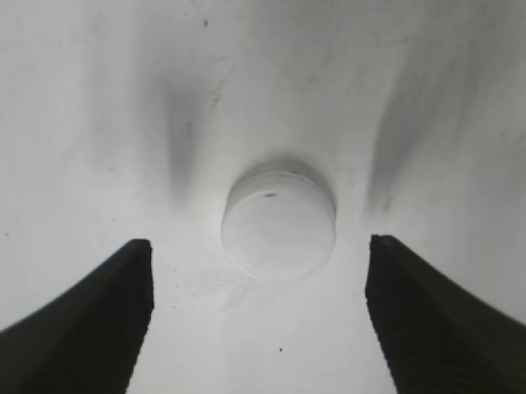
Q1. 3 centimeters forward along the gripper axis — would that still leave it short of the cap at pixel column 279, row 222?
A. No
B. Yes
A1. A

